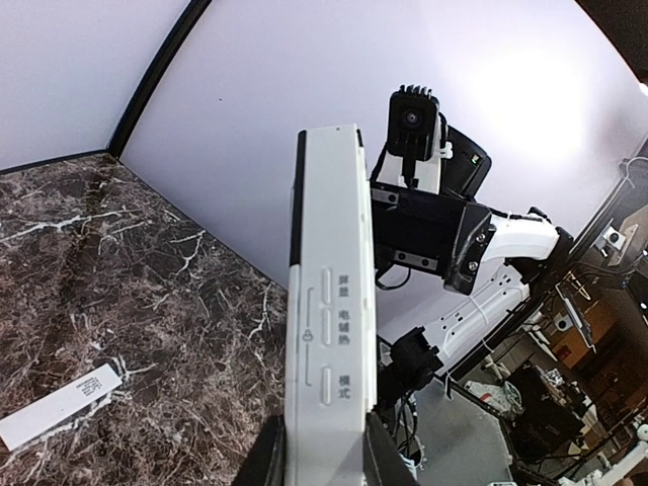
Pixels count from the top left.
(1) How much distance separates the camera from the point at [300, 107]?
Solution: The distance between the camera and the point at [300, 107] comes out to 66.8 centimeters.
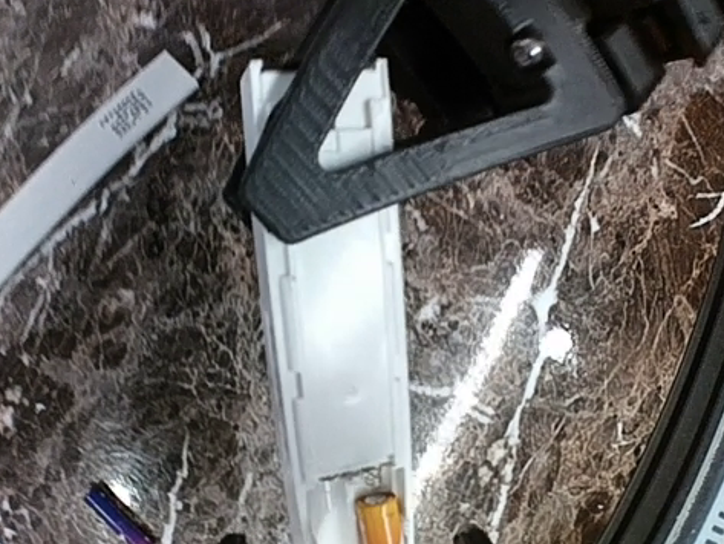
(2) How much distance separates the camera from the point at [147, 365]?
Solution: The distance between the camera and the point at [147, 365] comes out to 23.4 centimeters.
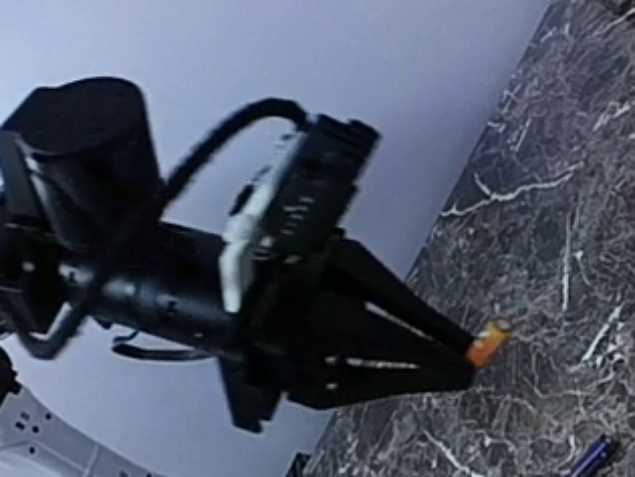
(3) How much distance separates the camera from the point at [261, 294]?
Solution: The distance between the camera and the point at [261, 294] comes out to 28.0 centimeters.
